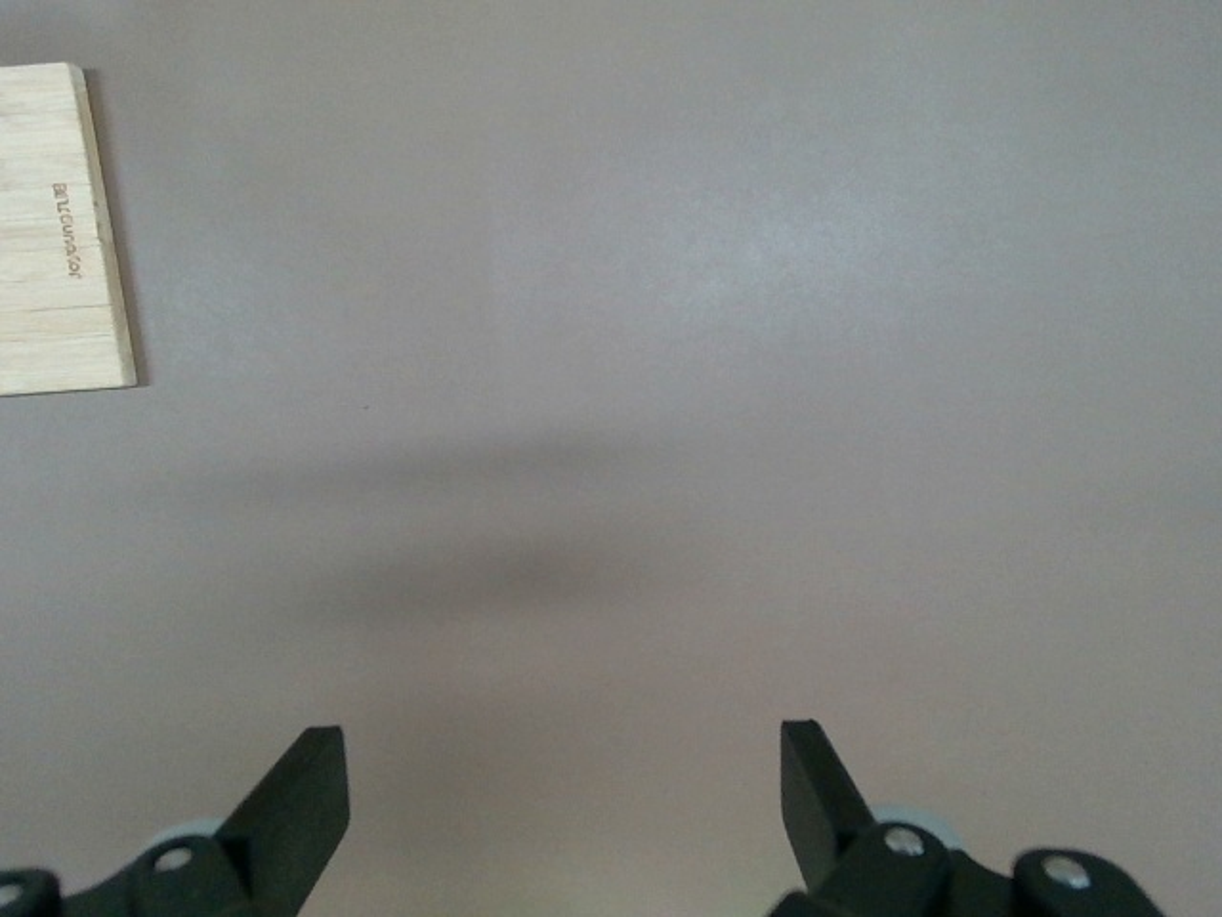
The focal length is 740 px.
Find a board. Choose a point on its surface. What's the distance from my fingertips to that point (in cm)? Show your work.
Where the fingertips would meet: at (567, 730), depth ~ 16.4 cm
Board: at (65, 342), depth ~ 56.2 cm
Ahead = object depth - fingertip depth = 56.2 - 16.4 = 39.8 cm
Right of the fingertips ~ -41.2 cm
Down from the fingertips ~ -15.1 cm
Distance = sqrt(ahead**2 + right**2 + down**2) = sqrt(39.8**2 + (-41.2)**2 + (-15.1)**2) = 59.2 cm
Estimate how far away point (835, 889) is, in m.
0.087
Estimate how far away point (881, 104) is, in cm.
52.7
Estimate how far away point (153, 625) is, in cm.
62.5
